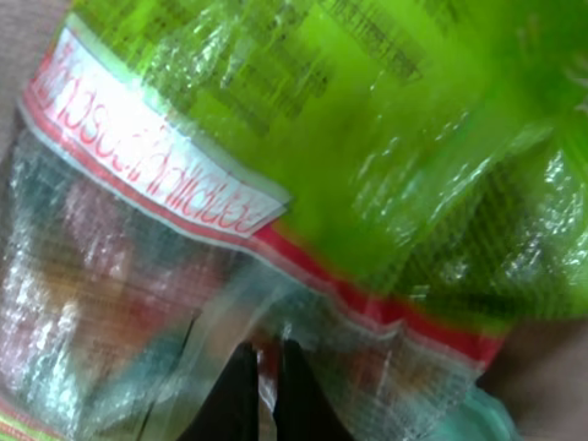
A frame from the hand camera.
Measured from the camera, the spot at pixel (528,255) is 10 cm away.
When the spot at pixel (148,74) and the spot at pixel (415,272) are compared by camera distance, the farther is the spot at pixel (415,272).
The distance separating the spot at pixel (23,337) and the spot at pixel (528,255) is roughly 12 cm.
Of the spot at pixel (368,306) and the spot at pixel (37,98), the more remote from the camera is the spot at pixel (368,306).
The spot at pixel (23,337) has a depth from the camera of 9 cm.
